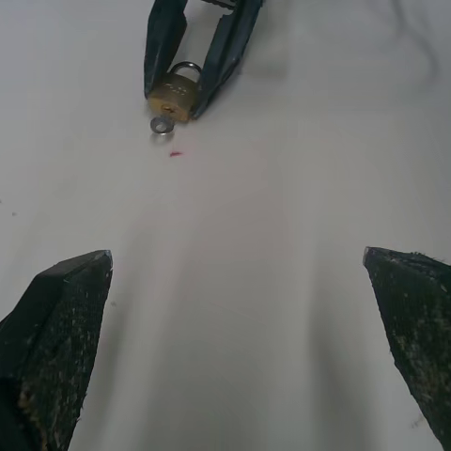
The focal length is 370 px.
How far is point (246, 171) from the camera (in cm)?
18.6
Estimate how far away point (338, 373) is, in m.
0.134
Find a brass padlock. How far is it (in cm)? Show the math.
Position in the image: (173, 98)
Opposite edges: (157, 85), (196, 98)
Span in pixels = sqrt((196 - 157)^2 + (98 - 85)^2) = 41 px
True span ≈ 2.2 cm
Depth = focal length * true span / span in pixels = 370 * 2.2 / 41 = 19.9 cm
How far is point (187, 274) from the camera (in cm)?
15.9
